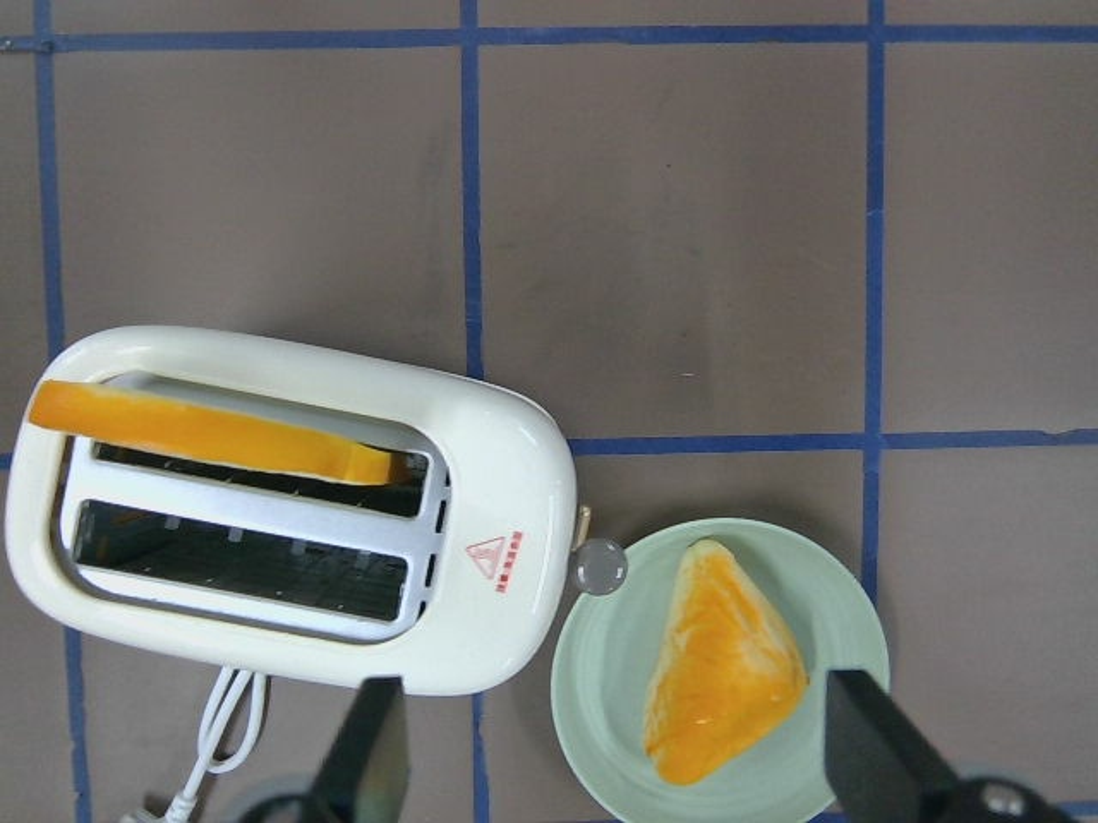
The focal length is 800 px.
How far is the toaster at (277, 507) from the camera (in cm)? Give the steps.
Actual span ≈ 22.2 cm
Edge pixels: (12, 458), (567, 562)
Span in the image = √((567 - 12)² + (562 - 458)²) = 565 px
Distance from the camera = focal length × actual span / span in the image = 800 × 22.2 / 565 = 31.4 cm
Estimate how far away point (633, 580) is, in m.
0.478
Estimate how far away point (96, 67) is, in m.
0.455
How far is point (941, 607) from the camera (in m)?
0.490
